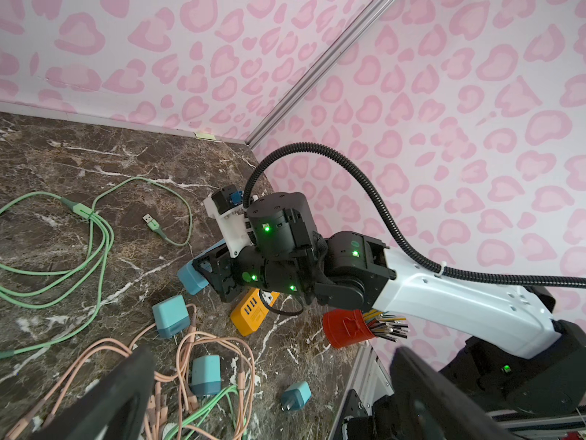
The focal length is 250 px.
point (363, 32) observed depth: 69.4cm
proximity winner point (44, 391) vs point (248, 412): point (44, 391)
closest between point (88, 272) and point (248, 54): point (88, 272)
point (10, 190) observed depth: 28.5cm
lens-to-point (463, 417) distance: 6.8cm
